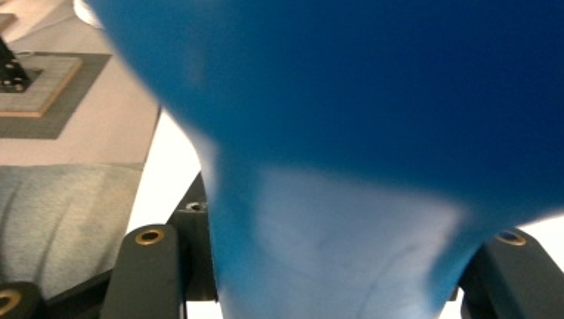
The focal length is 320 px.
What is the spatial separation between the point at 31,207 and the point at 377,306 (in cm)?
36.6

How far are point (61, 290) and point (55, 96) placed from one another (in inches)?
51.89

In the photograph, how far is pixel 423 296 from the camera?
70 mm

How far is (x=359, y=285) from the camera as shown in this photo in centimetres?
6.4

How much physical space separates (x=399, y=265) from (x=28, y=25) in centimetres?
235.6

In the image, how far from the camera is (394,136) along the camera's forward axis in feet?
0.14

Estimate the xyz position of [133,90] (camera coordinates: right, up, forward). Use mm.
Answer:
(-645, 298, 1387)

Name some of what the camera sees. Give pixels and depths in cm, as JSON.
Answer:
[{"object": "bottle", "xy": [350, 133], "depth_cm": 4.4}]

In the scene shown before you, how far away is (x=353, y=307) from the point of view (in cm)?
6.9

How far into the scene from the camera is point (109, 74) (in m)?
1.46

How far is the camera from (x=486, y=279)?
0.07 m

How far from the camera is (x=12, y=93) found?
4.311 feet

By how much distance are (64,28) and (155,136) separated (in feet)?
6.51

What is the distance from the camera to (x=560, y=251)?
0.687ft

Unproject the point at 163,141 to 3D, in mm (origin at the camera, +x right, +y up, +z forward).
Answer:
(-97, 15, 260)

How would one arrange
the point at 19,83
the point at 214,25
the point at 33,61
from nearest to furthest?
the point at 214,25 → the point at 19,83 → the point at 33,61

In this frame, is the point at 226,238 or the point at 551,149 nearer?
the point at 551,149
